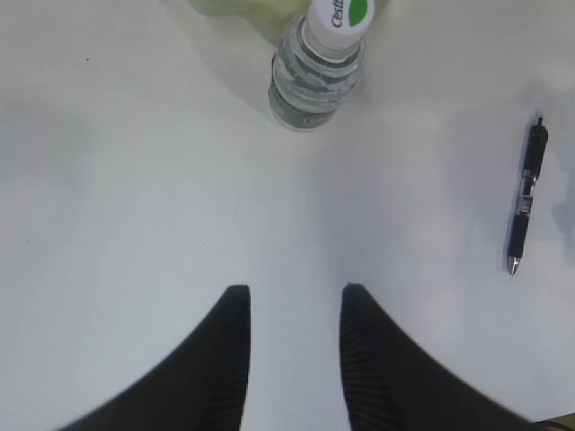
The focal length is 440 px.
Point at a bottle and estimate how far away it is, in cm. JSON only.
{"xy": [318, 58], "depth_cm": 25.5}
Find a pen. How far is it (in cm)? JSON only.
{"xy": [537, 134], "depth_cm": 41.0}
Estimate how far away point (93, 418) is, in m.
0.063
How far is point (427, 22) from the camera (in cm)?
41.3
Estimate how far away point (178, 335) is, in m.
0.380
